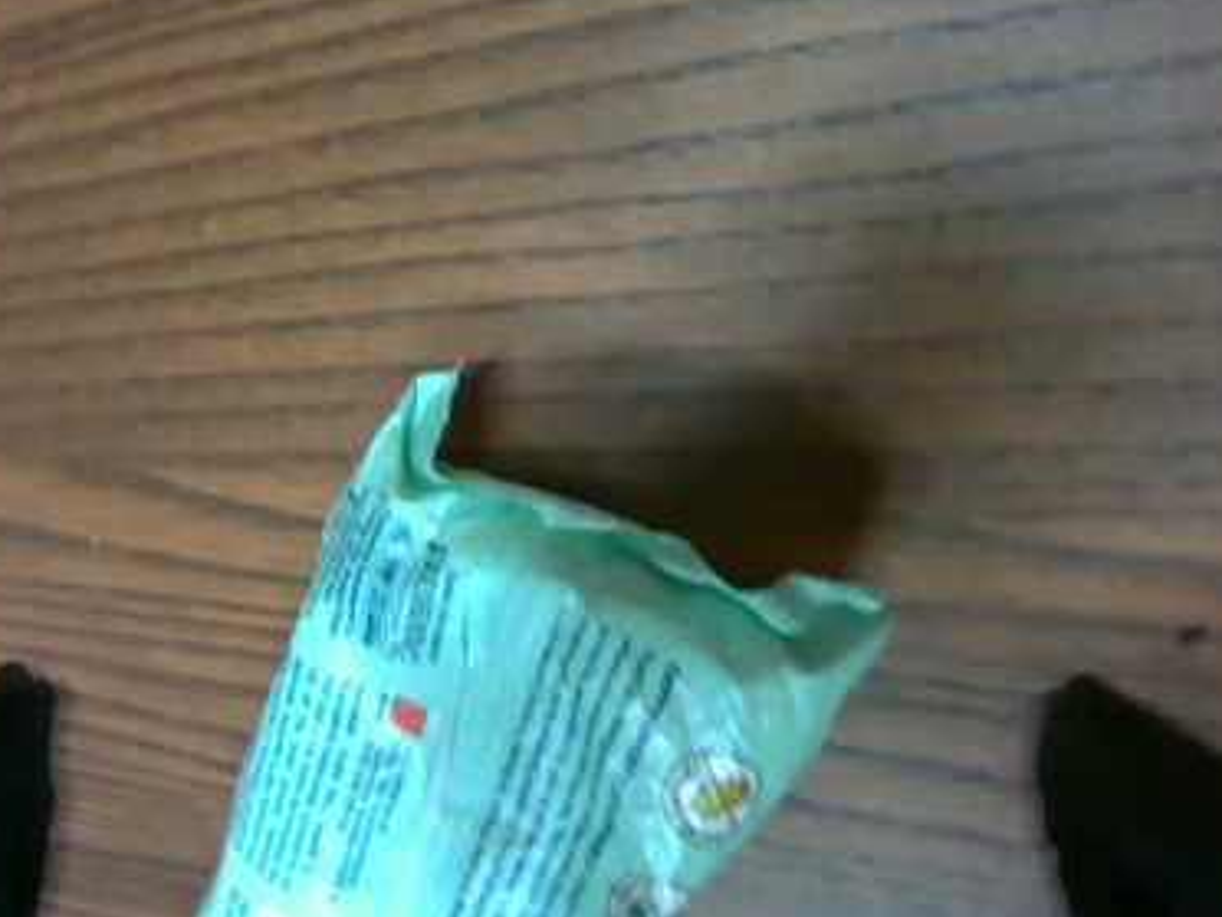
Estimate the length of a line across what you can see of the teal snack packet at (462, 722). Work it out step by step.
Physical size ~ 6.5 cm
Endpoints: (292, 632), (724, 862)
Size in pixels = sqrt((724 - 292)**2 + (862 - 632)**2) = 489 px
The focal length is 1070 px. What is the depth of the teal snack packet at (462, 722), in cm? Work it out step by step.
Distance = focal length * physical size / size in pixels = 1070 * 6.5 / 489 = 14.2 cm
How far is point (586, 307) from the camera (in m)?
0.163
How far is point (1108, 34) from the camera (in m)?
0.140
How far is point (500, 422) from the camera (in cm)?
16.9
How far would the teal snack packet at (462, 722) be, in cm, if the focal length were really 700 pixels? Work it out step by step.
Distance = focal length * physical size / size in pixels = 700 * 6.5 / 489 = 9.3 cm
